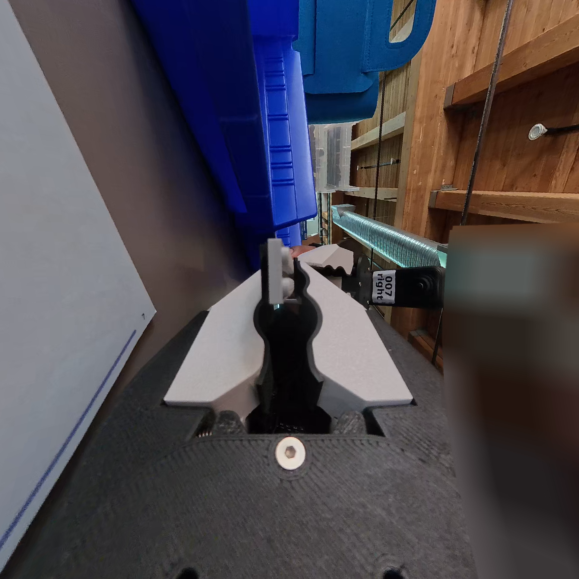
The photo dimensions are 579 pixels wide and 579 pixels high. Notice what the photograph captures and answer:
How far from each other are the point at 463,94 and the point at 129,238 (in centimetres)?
414.5

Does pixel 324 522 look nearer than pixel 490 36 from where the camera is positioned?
Yes

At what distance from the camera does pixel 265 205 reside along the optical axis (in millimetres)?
230

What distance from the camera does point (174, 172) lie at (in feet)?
0.457

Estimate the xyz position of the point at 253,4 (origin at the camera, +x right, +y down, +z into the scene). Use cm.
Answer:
(-4.5, -35.2, 30.0)

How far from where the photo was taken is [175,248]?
0.132 m

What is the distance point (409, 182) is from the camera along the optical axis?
353.6 cm

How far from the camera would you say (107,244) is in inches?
3.04

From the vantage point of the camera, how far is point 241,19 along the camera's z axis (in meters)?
0.100

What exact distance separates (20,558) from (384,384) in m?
0.086

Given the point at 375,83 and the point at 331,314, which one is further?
the point at 375,83

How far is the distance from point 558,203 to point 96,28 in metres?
3.011

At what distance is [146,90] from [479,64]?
4584 millimetres

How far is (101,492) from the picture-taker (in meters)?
0.048

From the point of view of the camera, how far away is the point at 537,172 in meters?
2.381

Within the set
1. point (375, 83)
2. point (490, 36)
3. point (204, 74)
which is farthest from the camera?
point (490, 36)

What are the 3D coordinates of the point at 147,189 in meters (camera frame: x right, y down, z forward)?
(-0.063, -0.044, 0.107)

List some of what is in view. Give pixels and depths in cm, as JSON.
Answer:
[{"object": "light grey lego plate", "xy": [274, 271], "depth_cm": 6.8}]
